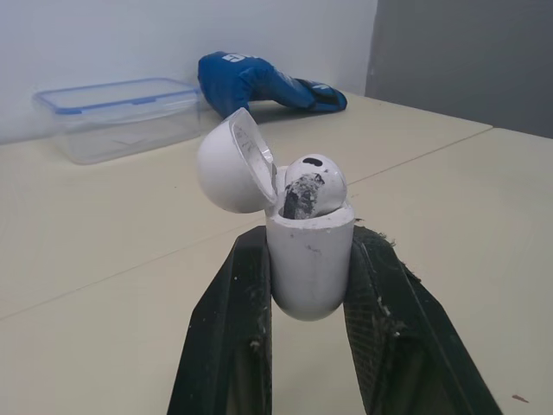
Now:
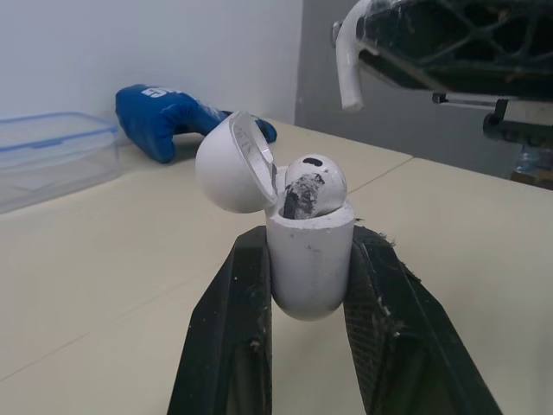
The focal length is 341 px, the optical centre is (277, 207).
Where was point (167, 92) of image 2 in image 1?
[245, 57]
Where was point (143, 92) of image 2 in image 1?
[224, 57]
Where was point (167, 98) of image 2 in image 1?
[245, 63]
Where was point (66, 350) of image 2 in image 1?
[163, 263]
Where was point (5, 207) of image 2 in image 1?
[109, 155]
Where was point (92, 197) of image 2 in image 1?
[177, 152]
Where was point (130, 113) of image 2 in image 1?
[211, 78]
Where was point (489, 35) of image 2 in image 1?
moved
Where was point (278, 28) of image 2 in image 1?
out of view
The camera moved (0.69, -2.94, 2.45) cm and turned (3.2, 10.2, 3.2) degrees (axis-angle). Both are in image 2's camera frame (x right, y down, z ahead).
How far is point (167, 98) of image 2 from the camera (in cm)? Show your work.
Same point in image 1: (245, 63)
Lens distortion: small
With the camera's turn undone = (245, 63) rotated by (-3.2, -10.2, -3.2) degrees = (176, 84)
Shift in y = 84 − 98 = -14 px
Pixels from centre = 84 − 207 = -123 px
Depth = (focal length × move down − pixels from centre × move ahead) / shift = (341 × (-2.94) − (-123) × 2.45) / (-14) = (-1002.54 − (-301.35)) / (-14) = -701.19 / (-14) = 50.1 cm
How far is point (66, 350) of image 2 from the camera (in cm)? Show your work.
Same point in image 1: (163, 263)
Lens distortion: small
With the camera's turn undone = (163, 263) rotated by (-3.2, -10.2, -3.2) degrees = (93, 297)
Shift in y = 297 − 350 = -53 px
Pixels from centre = 297 − 207 = 90 px
Depth = (focal length × move down − pixels from centre × move ahead) / shift = (341 × (-2.94) − 90 × 2.45) / (-53) = (-1002.54 − 220.5) / (-53) = -1223.04 / (-53) = 23.1 cm
